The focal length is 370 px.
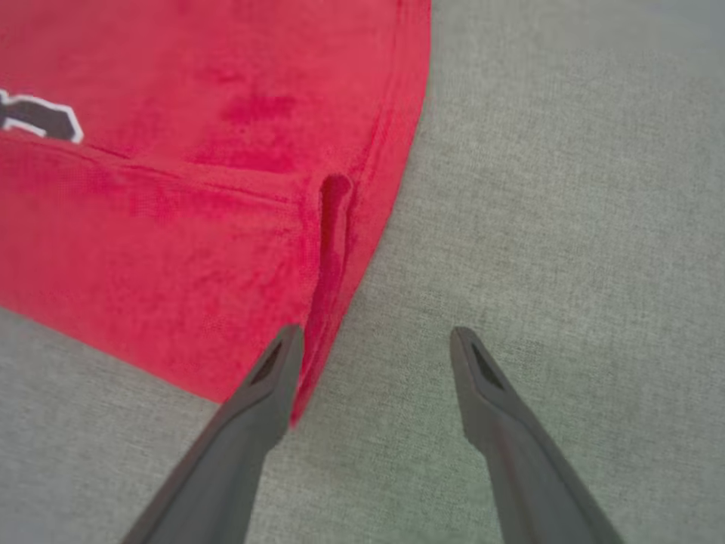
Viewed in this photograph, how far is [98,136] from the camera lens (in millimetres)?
162

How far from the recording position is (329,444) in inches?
5.78

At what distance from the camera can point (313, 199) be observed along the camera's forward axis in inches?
5.84

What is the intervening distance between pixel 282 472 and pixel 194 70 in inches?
6.96

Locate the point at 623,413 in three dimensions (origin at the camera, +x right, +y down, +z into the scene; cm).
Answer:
(10.7, 5.8, 15.0)

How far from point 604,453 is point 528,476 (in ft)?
0.364

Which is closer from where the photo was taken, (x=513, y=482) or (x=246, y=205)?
(x=513, y=482)

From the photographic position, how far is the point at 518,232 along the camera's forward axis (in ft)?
0.547

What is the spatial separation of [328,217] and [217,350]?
66 millimetres

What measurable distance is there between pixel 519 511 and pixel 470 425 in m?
0.026

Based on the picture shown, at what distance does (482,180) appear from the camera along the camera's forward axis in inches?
6.80

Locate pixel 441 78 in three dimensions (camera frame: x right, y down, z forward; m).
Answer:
(0.040, -0.097, 0.188)

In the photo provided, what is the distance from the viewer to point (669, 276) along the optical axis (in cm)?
16.5

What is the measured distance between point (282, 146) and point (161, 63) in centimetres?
7.3

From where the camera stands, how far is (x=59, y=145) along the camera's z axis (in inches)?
6.20

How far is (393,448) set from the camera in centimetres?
14.6

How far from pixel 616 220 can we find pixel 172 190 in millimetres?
196

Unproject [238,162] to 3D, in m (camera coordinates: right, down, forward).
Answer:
(-0.052, -0.046, 0.159)

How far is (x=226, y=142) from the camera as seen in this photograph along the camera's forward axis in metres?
0.162
